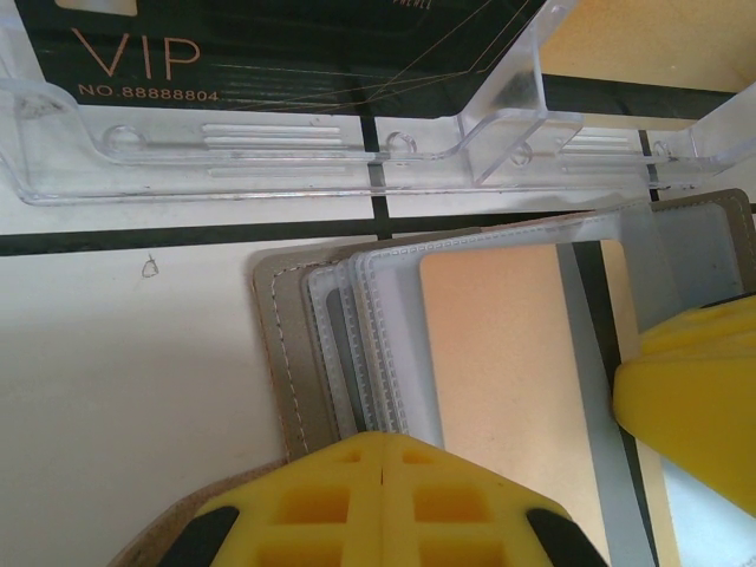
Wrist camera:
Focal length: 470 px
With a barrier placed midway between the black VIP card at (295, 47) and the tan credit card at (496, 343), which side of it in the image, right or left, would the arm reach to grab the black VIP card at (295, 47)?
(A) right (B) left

B

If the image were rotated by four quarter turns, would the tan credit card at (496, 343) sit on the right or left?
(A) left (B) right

B

